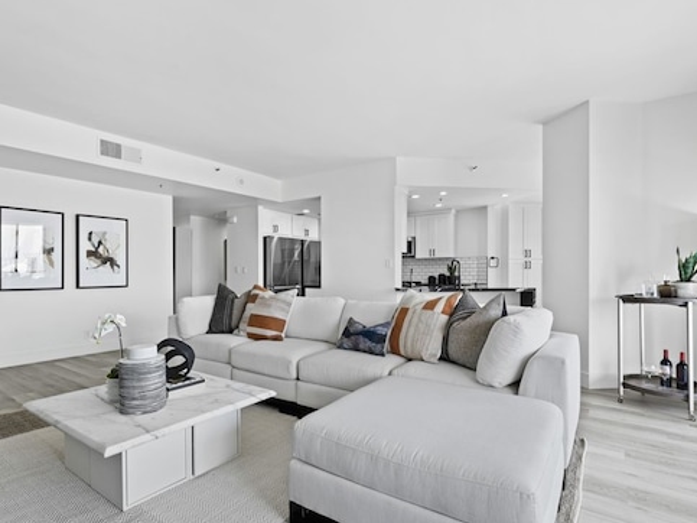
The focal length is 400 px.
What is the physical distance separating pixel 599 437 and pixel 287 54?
3.25 metres

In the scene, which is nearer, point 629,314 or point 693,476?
point 693,476

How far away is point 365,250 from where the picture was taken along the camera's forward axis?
5595 millimetres

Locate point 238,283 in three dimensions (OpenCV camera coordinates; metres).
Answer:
(-1.98, 0.41, 6.96)

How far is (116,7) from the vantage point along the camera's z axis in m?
2.24

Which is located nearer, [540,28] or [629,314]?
[540,28]

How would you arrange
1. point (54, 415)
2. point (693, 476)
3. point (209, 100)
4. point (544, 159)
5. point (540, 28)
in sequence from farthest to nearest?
point (544, 159) → point (209, 100) → point (540, 28) → point (693, 476) → point (54, 415)

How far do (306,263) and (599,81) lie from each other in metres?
5.01

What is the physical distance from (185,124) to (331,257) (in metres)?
2.70

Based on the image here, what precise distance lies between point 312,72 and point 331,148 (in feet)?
6.12

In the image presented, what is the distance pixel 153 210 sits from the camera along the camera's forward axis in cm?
567

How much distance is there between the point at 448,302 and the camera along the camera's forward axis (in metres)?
2.80

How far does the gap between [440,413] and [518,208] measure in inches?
245

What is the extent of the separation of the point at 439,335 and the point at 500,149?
3.34m

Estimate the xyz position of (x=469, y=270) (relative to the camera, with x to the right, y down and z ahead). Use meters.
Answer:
(2.28, 0.19, 7.75)

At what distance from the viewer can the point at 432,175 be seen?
555cm

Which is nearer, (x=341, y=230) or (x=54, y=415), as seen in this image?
(x=54, y=415)

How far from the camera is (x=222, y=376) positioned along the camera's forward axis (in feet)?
10.6

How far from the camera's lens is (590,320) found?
3665mm

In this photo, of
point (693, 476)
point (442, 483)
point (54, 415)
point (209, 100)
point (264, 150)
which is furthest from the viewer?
point (264, 150)

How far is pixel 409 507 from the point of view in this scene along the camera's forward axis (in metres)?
1.28

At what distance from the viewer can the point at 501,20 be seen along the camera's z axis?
2.53m

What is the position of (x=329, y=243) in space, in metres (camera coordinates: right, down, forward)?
(-0.30, -0.26, 5.91)
